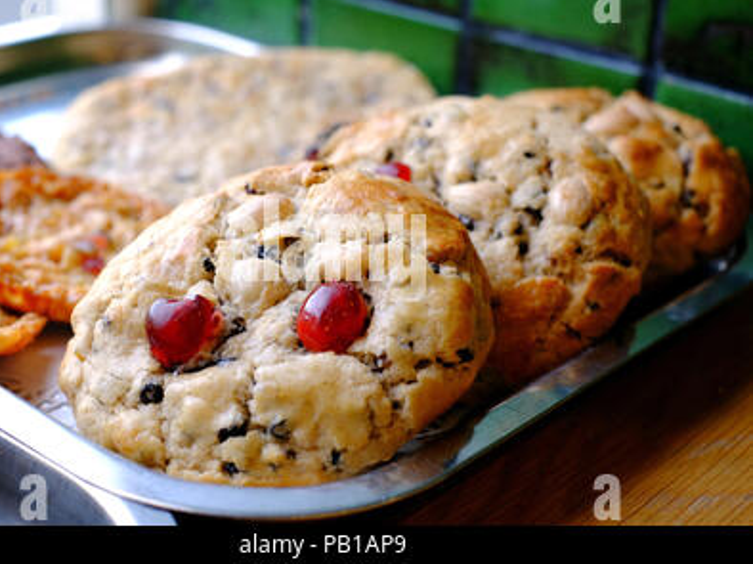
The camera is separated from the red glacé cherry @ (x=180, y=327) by 34.3 cm.
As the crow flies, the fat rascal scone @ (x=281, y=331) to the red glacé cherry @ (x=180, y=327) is 2.5 cm.
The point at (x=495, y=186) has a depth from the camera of 39.3 cm.
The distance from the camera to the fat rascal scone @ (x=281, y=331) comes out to 34.6 cm.
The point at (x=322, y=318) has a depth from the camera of 33.9 cm.
